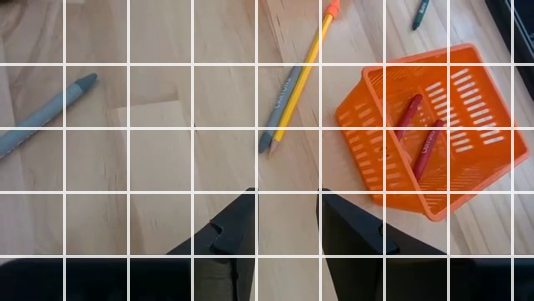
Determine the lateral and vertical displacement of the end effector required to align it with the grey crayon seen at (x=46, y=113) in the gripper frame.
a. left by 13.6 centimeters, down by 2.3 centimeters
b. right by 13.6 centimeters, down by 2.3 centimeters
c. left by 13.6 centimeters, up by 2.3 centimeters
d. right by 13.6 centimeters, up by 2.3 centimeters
c
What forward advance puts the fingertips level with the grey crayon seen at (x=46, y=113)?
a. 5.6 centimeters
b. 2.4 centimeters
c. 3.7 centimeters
a
